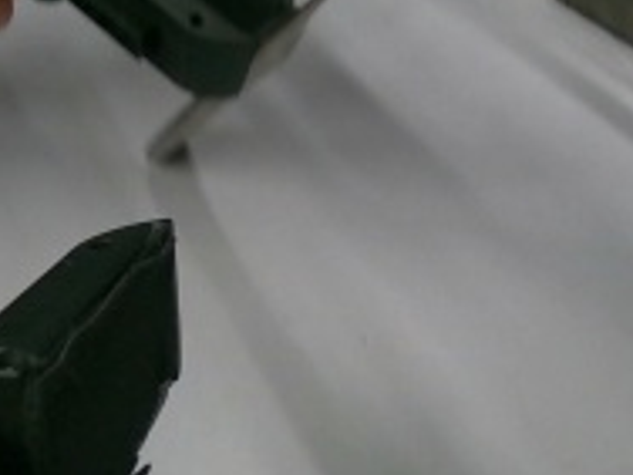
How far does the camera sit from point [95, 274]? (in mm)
Approximately 79 mm
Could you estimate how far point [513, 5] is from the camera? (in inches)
Approximately 10.3 in
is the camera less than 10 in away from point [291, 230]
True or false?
True
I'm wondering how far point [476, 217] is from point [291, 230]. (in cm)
Approximately 5.5 cm
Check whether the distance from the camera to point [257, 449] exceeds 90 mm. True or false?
True
